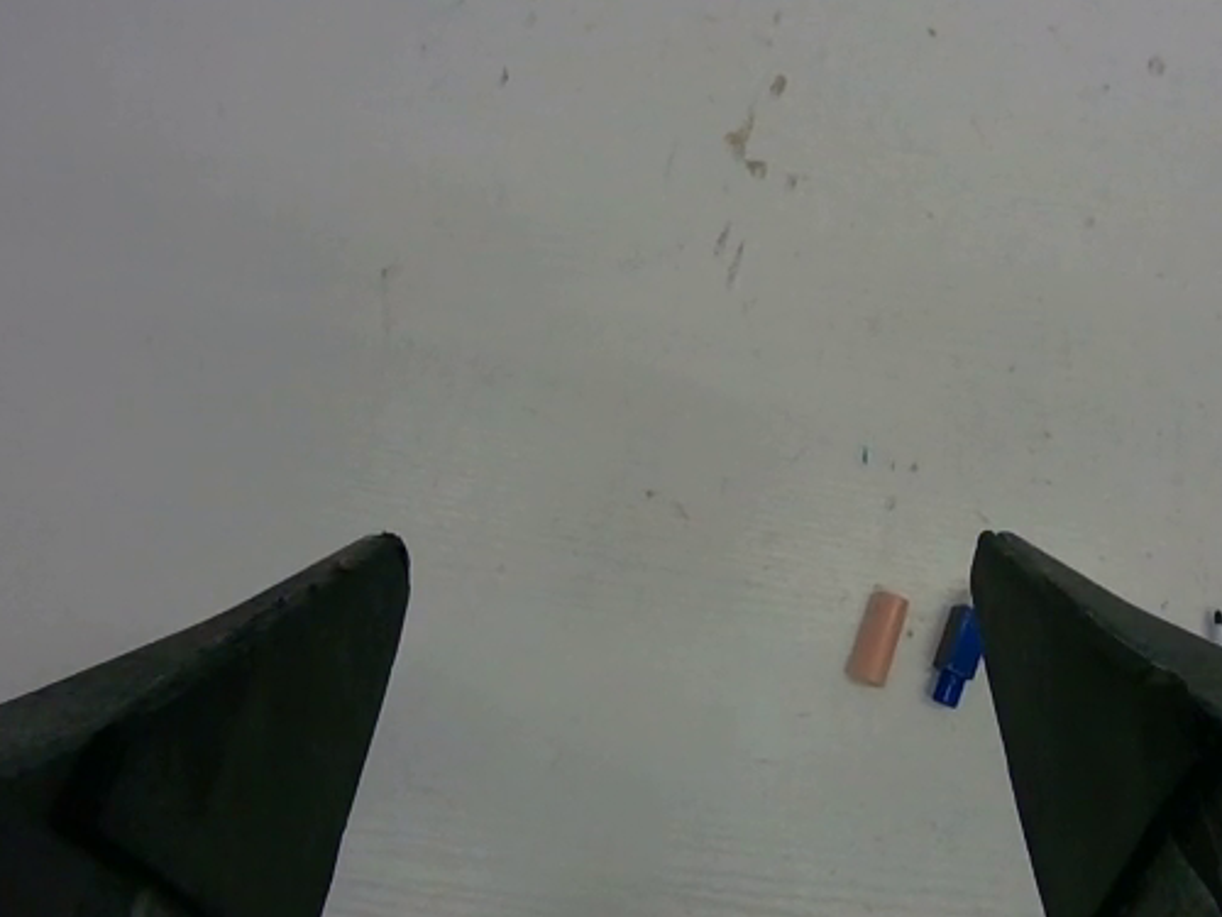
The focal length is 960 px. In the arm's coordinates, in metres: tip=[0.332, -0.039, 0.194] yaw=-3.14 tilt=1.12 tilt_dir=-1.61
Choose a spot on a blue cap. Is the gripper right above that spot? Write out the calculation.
Blue cap: pixel (961, 651)
Spot straight below the gripper: (678, 615)
Error right in the image ≈ 0.094 m
Error up in the image ≈ -0.011 m
Image right, in the arm's axes = (cos(yaw), sin(yaw)) = (cos(-3.14), sin(-3.14)) = (-1.000, -0.002)
Image up, in the arm's axes = (-sin(yaw), cos(yaw)) = (0.002, -1.000)
Move = error right × image right + error up × image up = 0.094 × (-1.000, -0.002) + (-0.011) × (0.002, -1.000) = (-0.094, 0.011) m
Goal = tip + move = (0.332, -0.039) + (-0.094, 0.011) = (0.238, -0.028) m
Length of the move = √((-0.094)² + 0.011²) = 0.095 m
Lined up (within 0.02 m)? 0.095 ≥ 0.02, so no
